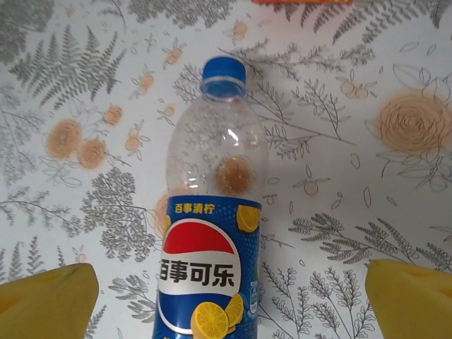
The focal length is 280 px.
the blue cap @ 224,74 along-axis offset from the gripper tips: 4.5 inches
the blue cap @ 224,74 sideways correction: left: 0.1 inches
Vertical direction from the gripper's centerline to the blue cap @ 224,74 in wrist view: up
